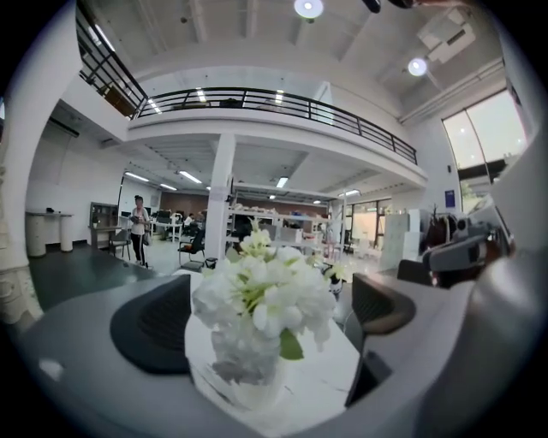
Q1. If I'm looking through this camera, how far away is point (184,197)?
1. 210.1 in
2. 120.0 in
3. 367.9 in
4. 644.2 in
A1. 1

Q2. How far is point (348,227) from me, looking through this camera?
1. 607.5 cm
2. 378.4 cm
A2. 1

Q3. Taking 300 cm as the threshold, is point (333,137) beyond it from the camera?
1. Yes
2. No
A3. 2

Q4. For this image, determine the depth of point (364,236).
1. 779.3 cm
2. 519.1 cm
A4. 2

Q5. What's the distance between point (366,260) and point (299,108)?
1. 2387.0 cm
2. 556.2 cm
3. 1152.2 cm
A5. 2

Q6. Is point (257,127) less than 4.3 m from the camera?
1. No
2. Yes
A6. 2

